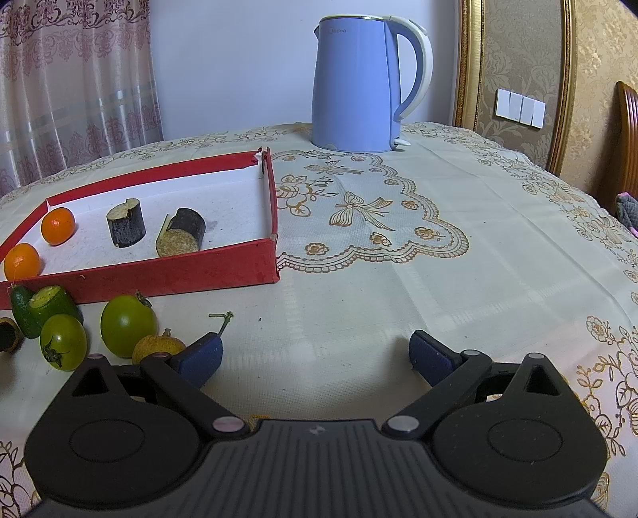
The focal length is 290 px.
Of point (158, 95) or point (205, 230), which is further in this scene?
point (158, 95)

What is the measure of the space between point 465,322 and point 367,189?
0.647 feet

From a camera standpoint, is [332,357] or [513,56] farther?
[513,56]

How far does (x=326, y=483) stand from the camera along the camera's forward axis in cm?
3.8

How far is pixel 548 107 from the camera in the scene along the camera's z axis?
619mm

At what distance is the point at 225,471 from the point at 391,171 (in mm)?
388

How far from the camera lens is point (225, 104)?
1052 millimetres

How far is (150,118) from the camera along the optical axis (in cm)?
111.2

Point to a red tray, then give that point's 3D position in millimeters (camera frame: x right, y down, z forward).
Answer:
(159, 271), at (-99, 4, 170)

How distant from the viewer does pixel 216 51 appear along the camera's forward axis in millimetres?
910

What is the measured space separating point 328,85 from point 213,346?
43.3 centimetres

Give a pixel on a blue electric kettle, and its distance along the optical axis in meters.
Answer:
[365,83], 0.386 meters

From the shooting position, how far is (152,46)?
2.974 ft

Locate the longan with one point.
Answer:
(158, 349)

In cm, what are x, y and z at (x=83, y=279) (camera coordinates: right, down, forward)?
(-15.8, 1.0, 15.8)

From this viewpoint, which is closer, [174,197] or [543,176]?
[174,197]

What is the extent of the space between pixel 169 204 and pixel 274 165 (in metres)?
0.155

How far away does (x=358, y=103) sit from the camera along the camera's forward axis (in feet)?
1.325

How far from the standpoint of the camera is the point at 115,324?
0.133m

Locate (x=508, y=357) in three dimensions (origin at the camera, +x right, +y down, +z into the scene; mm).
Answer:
(112, 54, 143)
